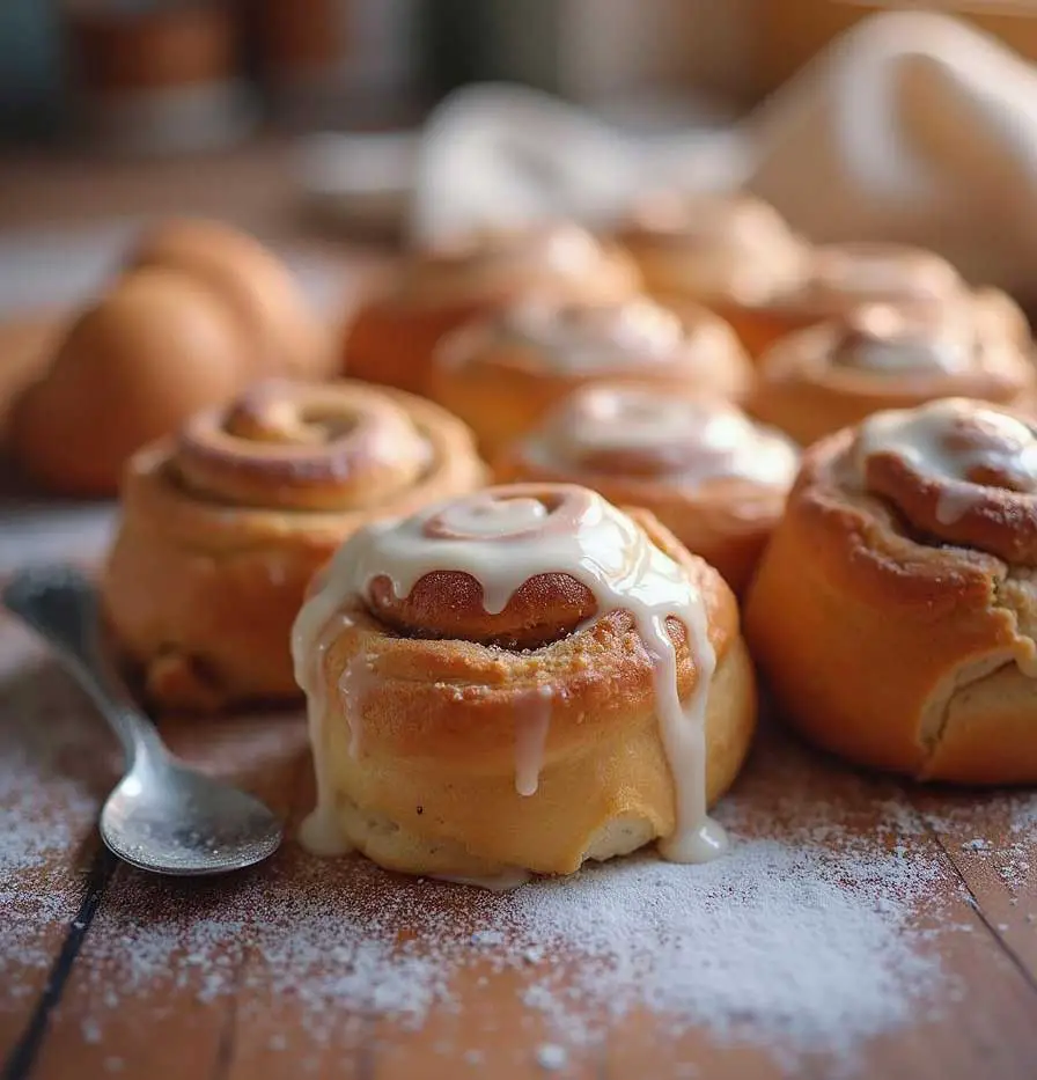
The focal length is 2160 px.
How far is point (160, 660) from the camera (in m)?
0.441
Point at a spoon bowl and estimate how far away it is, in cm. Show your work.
Pixel: (184, 823)
Edge pixels: (103, 809), (279, 839)
Size in the image = √((279 − 103)² + (839 − 809)²) = 179 px
Physical size ≈ 3.2 cm
Distance = focal length × physical size / size in the image = 2160 × 3.2 / 179 = 38.6 cm
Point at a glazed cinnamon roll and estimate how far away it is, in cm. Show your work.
Pixel: (522, 690)
Edge pixels: (310, 697), (751, 680)
Size in the image = √((751 − 310)² + (697 − 680)²) = 441 px
Physical size ≈ 7.7 cm
Distance = focal length × physical size / size in the image = 2160 × 7.7 / 441 = 37.7 cm
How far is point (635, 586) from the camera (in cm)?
38.3
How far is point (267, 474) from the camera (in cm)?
43.6
